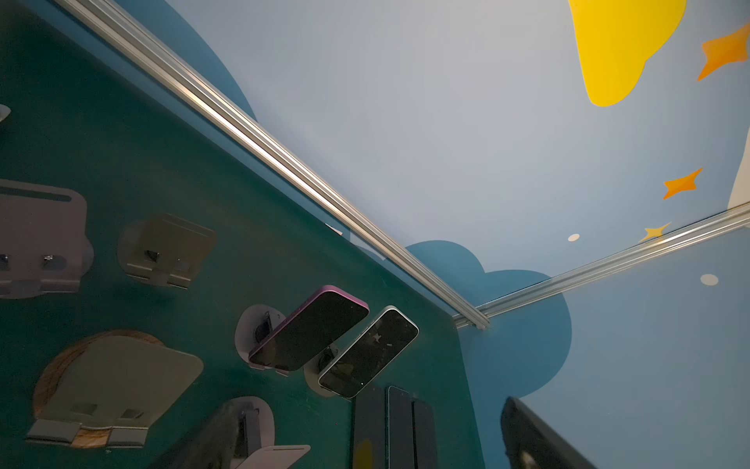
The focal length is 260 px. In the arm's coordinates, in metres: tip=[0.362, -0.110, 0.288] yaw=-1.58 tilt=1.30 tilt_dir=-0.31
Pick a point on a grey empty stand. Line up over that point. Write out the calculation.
Grey empty stand: at (166, 251)
Spot straight below the gripper: below the picture
Error right in the picture: about -0.068 m
Error up in the picture: about 0.155 m
Picture right, in the arm's axes = (cos(yaw), sin(yaw)) = (cos(-1.58), sin(-1.58)) = (-0.009, -1.000)
Picture up, in the arm's axes = (-sin(yaw), cos(yaw)) = (1.000, -0.009)
Move = error right * picture right + error up * picture up = -0.068 * (-0.009, -1.000) + 0.155 * (1.000, -0.009) = (0.156, 0.067) m
Target = tip + move = (0.362, -0.110) + (0.156, 0.067) = (0.518, -0.043) m
Length of the move = sqrt(0.156^2 + 0.067^2) = 0.170 m
Lined up already (within 0.02 m)? 0.170 >= 0.02, so no
